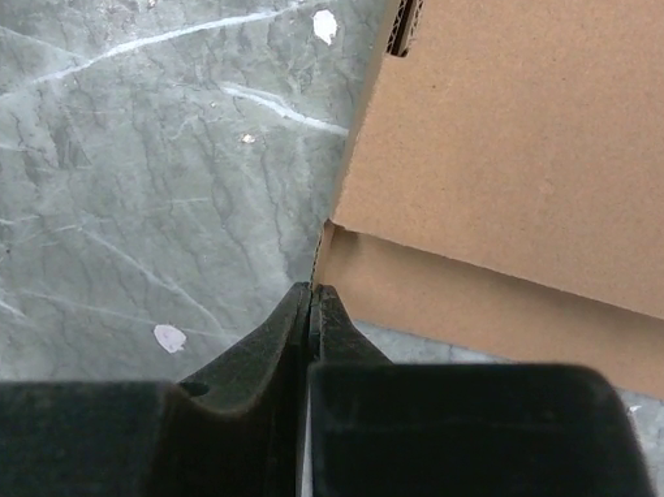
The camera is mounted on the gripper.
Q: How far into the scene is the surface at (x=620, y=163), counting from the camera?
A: About 4.5 in
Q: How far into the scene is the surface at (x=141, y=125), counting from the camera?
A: About 5.8 in
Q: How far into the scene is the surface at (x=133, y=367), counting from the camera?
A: About 6.7 in
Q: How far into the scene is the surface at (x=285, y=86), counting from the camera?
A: About 5.6 in
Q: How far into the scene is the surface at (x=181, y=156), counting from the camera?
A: About 5.9 in
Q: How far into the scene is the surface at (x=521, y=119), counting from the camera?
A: About 4.5 in
